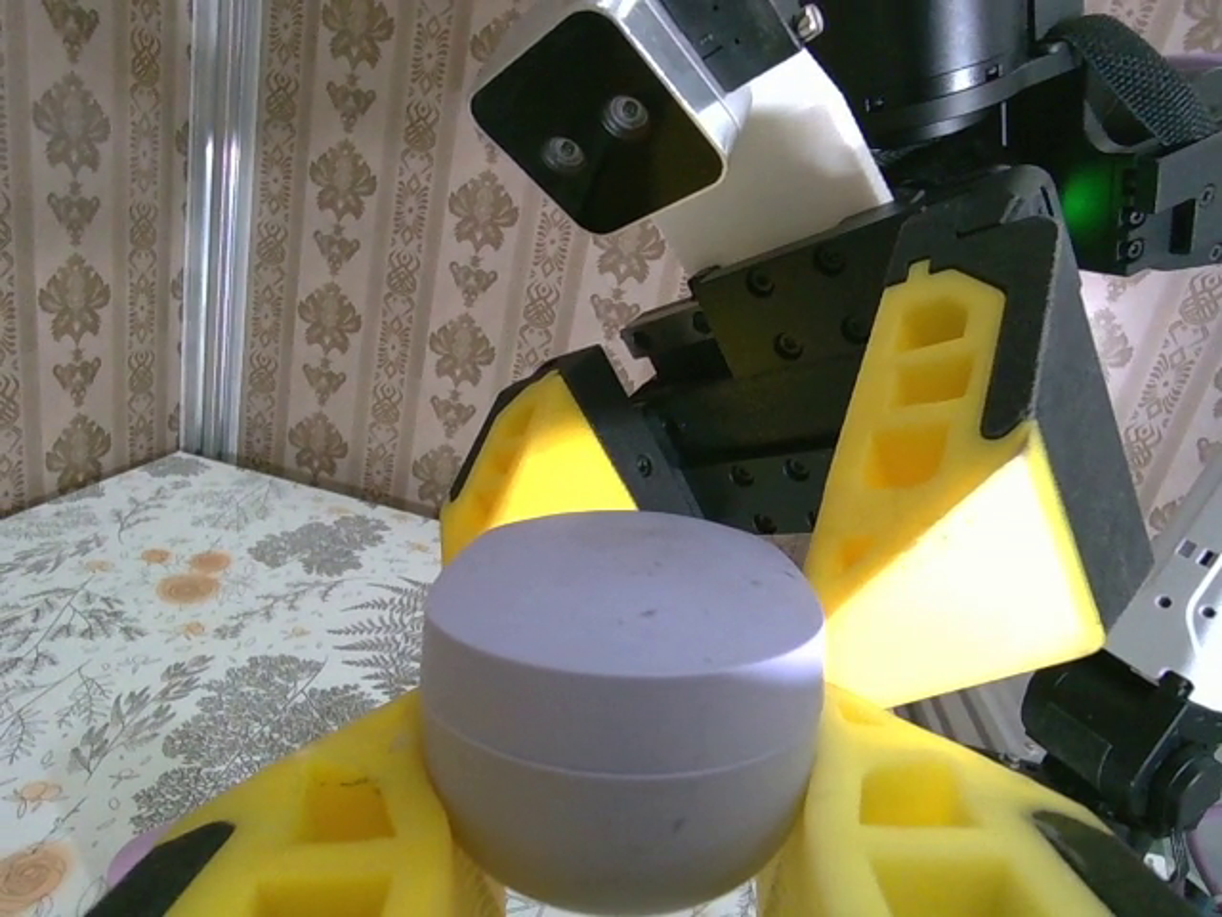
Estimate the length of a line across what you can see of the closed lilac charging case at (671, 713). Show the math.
Actual span: about 3.5 cm
Endpoints: (424, 713), (821, 713)
Span in the image = 821 - 424 = 397 px
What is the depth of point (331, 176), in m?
0.708
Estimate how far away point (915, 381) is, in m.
0.104
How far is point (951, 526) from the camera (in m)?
0.085
